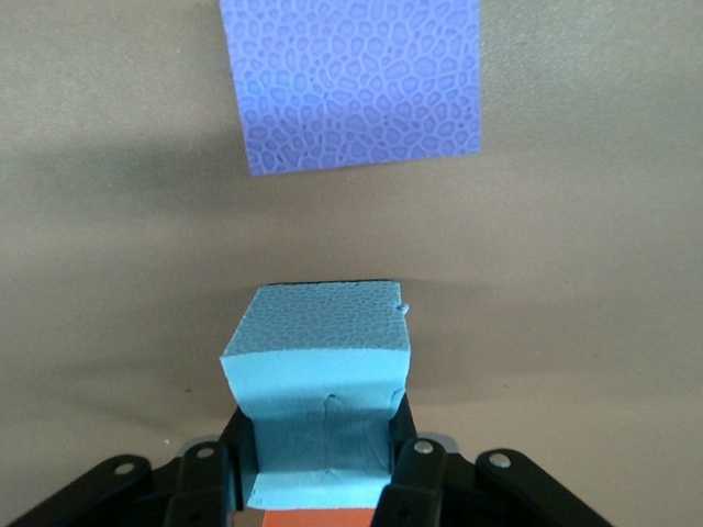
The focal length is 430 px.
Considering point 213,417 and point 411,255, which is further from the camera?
point 213,417

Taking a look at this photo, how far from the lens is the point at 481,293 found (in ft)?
0.593

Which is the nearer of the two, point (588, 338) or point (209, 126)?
point (209, 126)

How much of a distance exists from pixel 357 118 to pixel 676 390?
19.1 centimetres

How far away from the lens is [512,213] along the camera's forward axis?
169 mm

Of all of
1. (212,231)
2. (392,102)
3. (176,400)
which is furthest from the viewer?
(176,400)

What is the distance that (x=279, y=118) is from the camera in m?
0.146

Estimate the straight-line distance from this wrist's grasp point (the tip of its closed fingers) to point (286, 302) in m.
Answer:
0.048

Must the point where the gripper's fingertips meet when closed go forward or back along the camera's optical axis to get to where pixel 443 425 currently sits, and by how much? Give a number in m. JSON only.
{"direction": "forward", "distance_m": 0.041}

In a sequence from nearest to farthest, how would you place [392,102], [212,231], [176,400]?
[392,102]
[212,231]
[176,400]

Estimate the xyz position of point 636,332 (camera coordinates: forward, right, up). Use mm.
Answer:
(186, 124, -30)

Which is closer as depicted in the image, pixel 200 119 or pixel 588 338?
pixel 200 119

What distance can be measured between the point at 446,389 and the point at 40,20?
0.706ft

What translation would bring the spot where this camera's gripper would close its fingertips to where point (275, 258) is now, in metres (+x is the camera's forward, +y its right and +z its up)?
(0.013, -0.022, 0.063)

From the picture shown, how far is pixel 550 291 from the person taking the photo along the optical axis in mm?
180

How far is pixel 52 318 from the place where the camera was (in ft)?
0.615

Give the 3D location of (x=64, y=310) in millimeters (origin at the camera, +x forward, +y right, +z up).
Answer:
(186, -128, -20)

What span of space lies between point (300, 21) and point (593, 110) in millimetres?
109

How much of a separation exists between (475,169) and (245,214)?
0.092 m

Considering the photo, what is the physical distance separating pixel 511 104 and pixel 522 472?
0.122 meters

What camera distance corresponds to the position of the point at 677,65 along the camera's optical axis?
0.491 feet

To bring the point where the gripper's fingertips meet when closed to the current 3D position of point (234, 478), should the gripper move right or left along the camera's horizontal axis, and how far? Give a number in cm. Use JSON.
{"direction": "left", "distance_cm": 2.4}

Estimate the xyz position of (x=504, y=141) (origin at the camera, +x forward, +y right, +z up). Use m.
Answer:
(0.159, 0.057, 0.047)

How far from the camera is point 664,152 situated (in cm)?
16.0

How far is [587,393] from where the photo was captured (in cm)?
19.7

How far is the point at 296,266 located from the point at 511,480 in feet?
0.364

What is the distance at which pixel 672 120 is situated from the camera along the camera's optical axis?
156 millimetres
